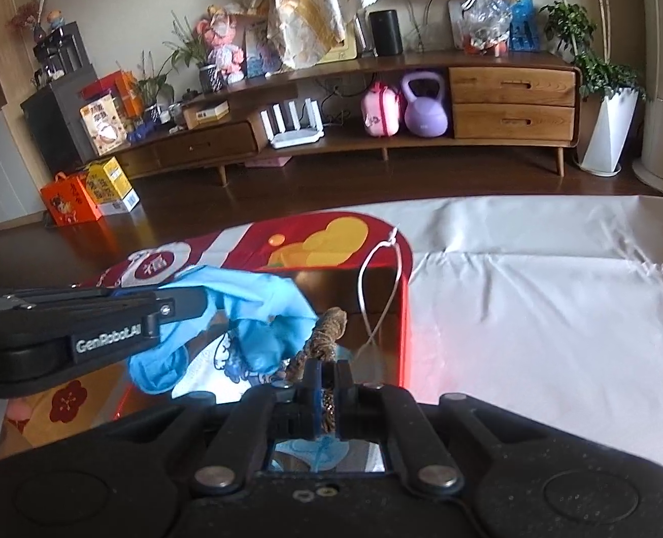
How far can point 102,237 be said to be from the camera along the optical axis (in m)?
1.706

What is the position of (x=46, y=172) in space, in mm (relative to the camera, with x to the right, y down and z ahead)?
(-2037, -710, 2082)

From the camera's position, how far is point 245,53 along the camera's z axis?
1574mm

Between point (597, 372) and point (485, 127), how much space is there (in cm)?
128.5

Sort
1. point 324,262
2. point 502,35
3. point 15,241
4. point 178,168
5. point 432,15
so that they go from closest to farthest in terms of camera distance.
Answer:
point 324,262 < point 502,35 < point 432,15 < point 178,168 < point 15,241

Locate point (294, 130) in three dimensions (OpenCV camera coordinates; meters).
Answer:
(-0.169, -0.642, 1.659)

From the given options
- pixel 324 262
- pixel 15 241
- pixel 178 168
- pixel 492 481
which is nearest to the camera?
pixel 492 481

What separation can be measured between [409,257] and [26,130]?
281.4cm

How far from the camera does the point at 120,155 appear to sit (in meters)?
1.753

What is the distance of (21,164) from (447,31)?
280.7 cm

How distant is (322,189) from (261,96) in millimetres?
519

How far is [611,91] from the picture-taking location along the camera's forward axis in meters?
0.983

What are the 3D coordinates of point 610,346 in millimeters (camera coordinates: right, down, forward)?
(219, 59, 232)

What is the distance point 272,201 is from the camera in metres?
1.556

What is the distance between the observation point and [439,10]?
4.260 feet

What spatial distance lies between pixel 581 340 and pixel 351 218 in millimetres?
284

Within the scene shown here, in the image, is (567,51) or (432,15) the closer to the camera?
(567,51)

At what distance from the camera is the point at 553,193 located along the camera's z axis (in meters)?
1.237

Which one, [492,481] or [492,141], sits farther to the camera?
[492,141]

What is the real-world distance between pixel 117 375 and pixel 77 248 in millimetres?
1829

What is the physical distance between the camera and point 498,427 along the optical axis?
0.239 feet

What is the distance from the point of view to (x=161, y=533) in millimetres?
39

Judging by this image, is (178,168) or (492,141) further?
(178,168)
